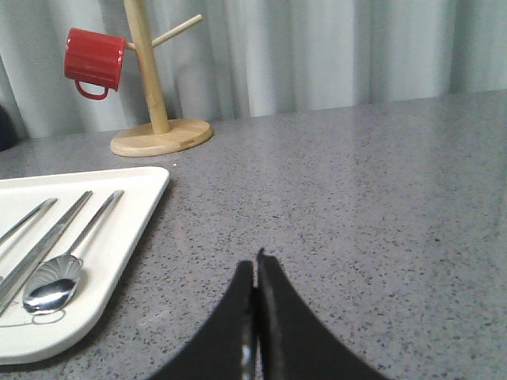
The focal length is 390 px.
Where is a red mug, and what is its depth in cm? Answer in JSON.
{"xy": [94, 60], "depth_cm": 50.0}
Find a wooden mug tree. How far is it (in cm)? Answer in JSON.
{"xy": [154, 103], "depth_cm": 56.4}
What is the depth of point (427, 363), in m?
0.191
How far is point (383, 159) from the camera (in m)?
0.430
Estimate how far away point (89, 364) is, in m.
0.212
